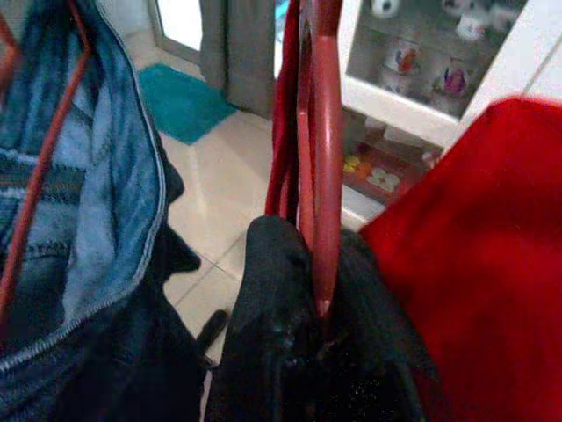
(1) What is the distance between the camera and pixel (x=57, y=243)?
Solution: 20.8 centimetres.
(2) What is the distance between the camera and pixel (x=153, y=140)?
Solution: 19.7 centimetres.
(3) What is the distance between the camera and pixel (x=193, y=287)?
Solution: 92.8 centimetres.
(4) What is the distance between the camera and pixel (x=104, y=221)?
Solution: 18.4 centimetres.
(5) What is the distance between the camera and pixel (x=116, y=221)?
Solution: 18.3 centimetres.
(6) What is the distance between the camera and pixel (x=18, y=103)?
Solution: 23.4 centimetres.
